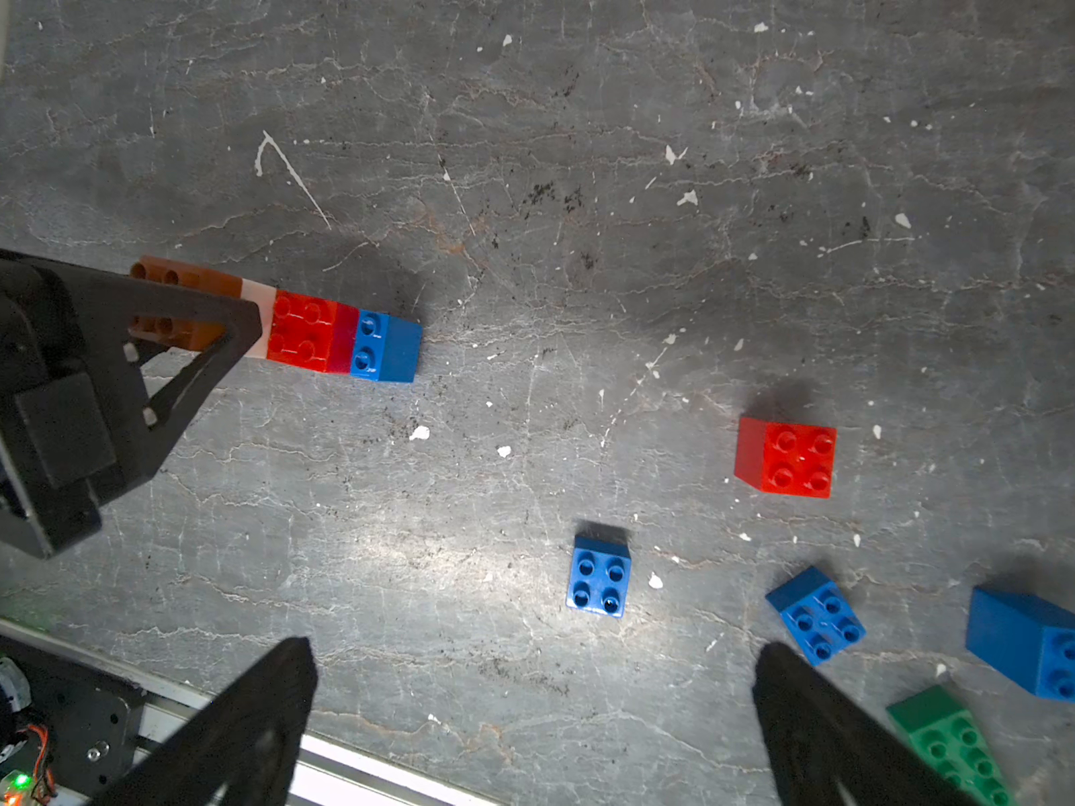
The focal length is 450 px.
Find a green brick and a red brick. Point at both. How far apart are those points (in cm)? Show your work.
Green brick: at (952, 747), depth ≈ 23.1 cm
Red brick: at (788, 456), depth ≈ 21.3 cm
Gap across the image ≈ 16.9 cm
Depth gap = 23.1 - 21.3 = 1.8 cm
Total distance = √(gap across the image² + depth gap²) = √(16.9² + 1.8²) = 17.0 cm
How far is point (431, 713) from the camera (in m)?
0.278
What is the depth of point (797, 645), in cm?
25.3
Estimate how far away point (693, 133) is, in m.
0.251
